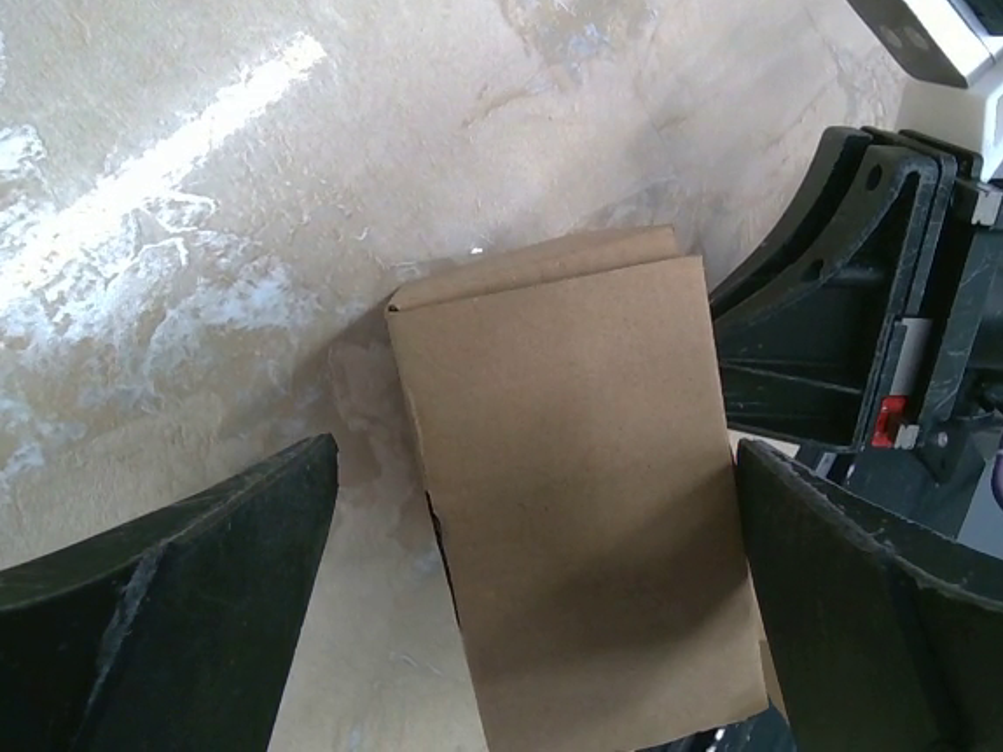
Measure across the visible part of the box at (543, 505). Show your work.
Physical size ~ 6.0 cm
Endpoints: (435, 530), (733, 462)
Size in pixels = sqrt((733 - 435)**2 + (530 - 462)**2) = 306 px
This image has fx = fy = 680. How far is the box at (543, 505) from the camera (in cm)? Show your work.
Distance from the camera = focal length * physical size / size in pixels = 680 * 6.0 / 306 = 13.3 cm
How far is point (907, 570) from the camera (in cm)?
7.7
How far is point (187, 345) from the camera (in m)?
0.19
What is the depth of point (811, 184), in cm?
24.2
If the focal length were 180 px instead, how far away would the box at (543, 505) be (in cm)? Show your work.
Distance from the camera = focal length * physical size / size in pixels = 180 * 6.0 / 306 = 3.5 cm
